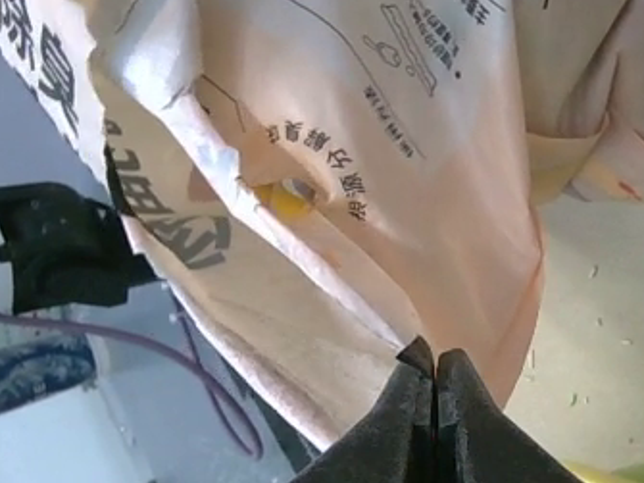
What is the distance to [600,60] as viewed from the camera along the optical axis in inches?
7.86

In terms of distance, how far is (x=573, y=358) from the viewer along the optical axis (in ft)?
0.997

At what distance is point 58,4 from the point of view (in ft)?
0.542

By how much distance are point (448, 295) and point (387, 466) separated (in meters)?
0.078

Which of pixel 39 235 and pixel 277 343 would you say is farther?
pixel 39 235

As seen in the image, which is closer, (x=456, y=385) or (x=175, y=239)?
(x=456, y=385)

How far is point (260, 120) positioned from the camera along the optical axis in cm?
15.6

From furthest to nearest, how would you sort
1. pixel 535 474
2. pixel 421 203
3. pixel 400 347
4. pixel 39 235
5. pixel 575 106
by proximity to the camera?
pixel 39 235 → pixel 575 106 → pixel 421 203 → pixel 400 347 → pixel 535 474

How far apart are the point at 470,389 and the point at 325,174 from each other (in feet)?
0.189

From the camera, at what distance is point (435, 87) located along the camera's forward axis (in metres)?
0.172

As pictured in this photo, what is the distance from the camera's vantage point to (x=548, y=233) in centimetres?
30.2

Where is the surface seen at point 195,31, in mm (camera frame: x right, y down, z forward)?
(-24, -41, 157)

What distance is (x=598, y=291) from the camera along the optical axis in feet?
0.933

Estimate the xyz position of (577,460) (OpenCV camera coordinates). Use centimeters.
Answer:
(11.2, 9.6, 31.4)

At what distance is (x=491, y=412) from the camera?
0.339 feet

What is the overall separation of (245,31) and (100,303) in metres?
0.454

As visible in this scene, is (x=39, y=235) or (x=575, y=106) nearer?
(x=575, y=106)

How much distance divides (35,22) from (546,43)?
118 millimetres

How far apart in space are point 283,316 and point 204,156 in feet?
0.127

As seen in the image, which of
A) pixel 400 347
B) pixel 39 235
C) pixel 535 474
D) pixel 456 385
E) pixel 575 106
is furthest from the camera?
pixel 39 235

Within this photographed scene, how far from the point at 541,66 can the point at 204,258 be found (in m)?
0.095

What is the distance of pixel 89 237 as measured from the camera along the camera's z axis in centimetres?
56.7

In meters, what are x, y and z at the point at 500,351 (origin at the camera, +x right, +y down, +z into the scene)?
(0.040, 0.025, 0.165)
